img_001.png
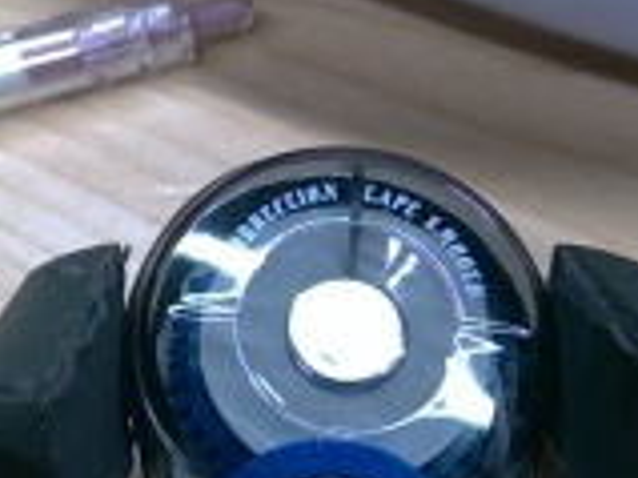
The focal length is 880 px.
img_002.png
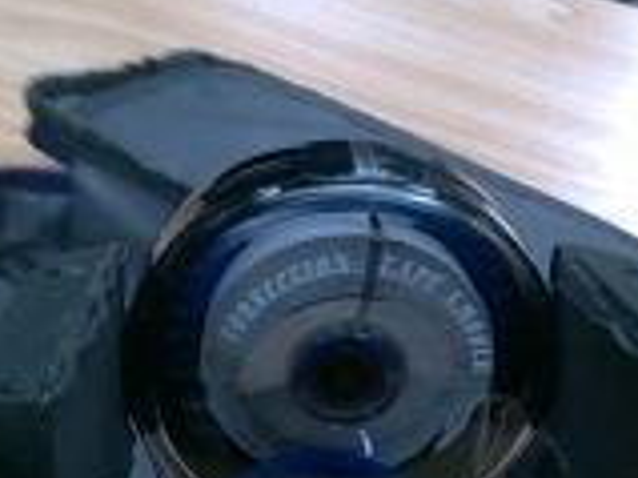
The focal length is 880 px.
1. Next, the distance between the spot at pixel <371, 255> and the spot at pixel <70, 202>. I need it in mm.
180 mm
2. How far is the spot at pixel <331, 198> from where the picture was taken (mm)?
91 mm
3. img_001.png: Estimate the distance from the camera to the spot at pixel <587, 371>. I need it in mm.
84 mm
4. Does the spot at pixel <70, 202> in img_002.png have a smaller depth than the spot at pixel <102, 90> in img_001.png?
no
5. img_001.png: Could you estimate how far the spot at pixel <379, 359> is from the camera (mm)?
85 mm
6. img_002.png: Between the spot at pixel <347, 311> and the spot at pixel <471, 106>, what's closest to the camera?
the spot at pixel <347, 311>
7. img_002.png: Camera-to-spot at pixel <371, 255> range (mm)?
89 mm
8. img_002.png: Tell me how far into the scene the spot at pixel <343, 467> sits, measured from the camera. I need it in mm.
93 mm
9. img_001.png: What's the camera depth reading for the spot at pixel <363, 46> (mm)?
147 mm
